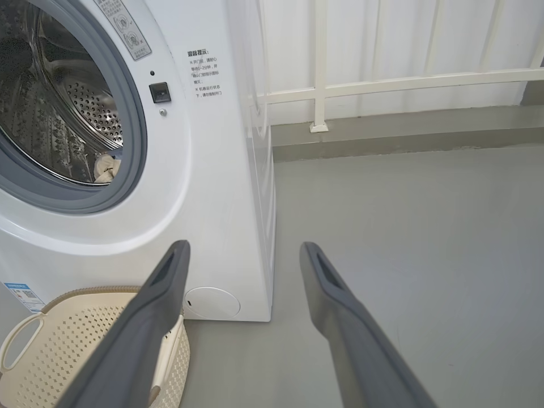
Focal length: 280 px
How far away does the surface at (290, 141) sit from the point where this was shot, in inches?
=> 43.5
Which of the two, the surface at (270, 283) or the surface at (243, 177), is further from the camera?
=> surface at (270, 283)
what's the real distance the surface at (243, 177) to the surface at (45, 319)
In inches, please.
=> 18.1
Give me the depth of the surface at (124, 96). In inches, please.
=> 12.3
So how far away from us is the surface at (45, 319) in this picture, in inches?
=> 17.7
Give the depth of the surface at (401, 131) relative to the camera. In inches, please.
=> 43.3
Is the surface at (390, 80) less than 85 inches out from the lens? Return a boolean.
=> True
